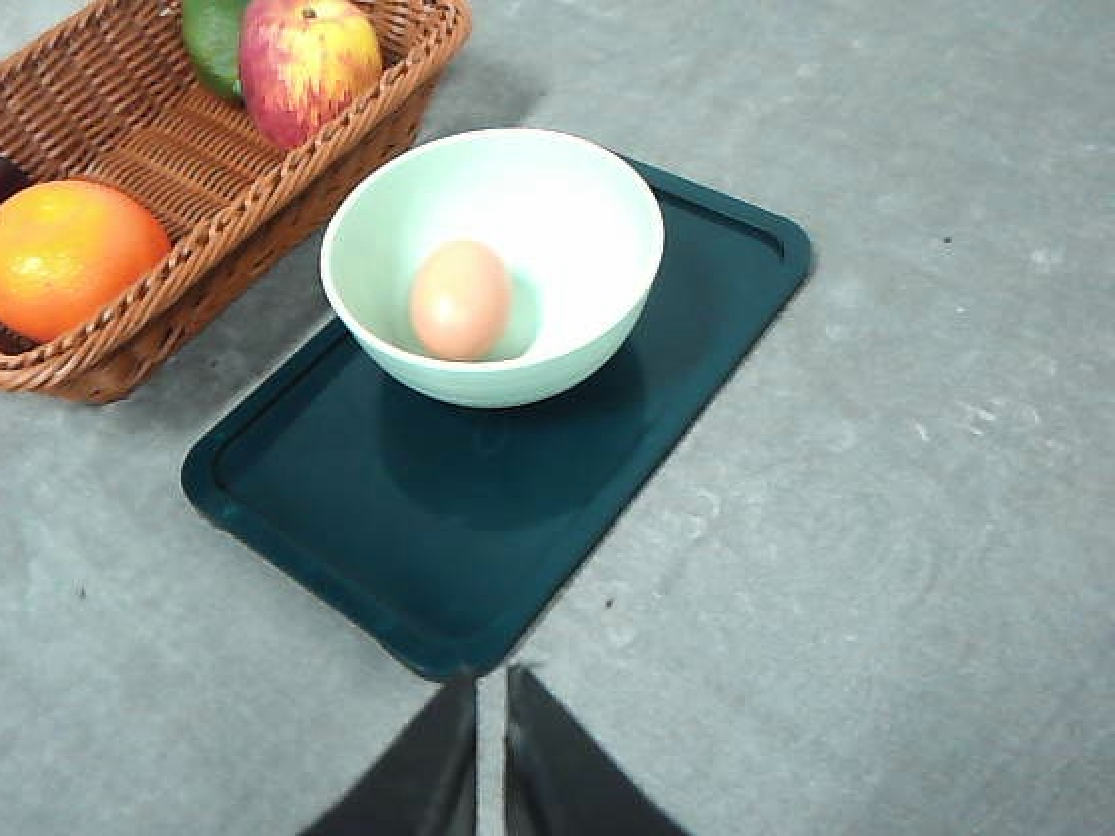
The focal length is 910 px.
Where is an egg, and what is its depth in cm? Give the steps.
Pixel: (461, 292)
Opposite edges: (410, 300), (509, 300)
Size in the image = 509 - 410 = 99 px
True size ≈ 4.1 cm
Distance from the camera = focal length * true size / size in the image = 910 * 4.1 / 99 = 37.7 cm
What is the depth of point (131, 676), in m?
0.335
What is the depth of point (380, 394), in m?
0.393
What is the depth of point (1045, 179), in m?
0.430
